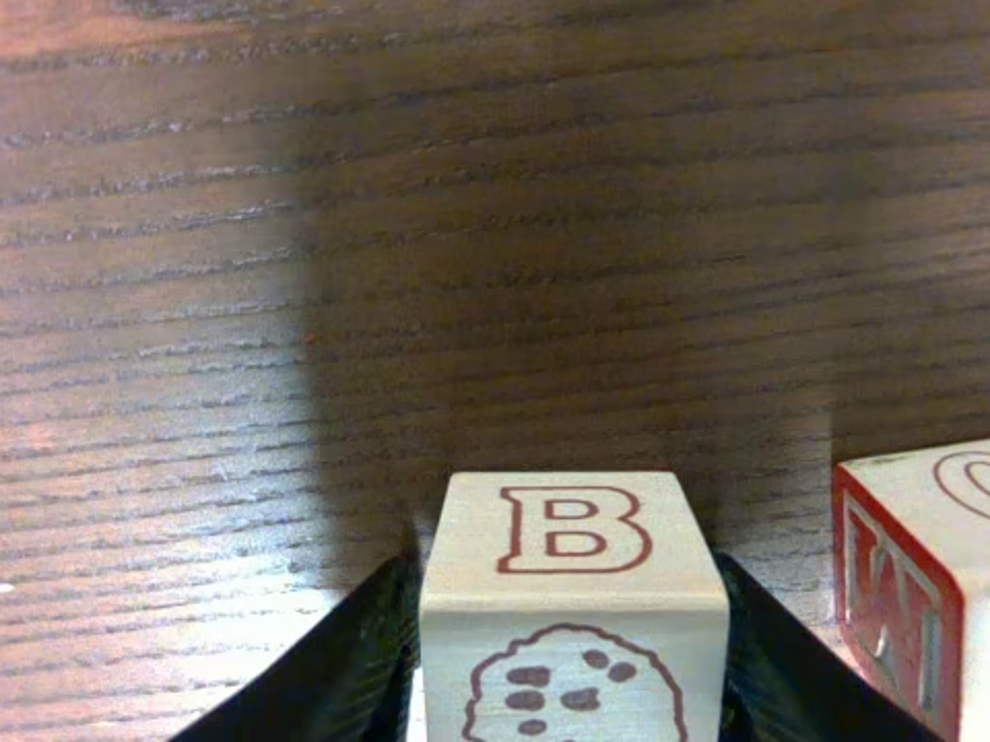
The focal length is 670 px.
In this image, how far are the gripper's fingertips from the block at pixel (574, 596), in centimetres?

2.8cm

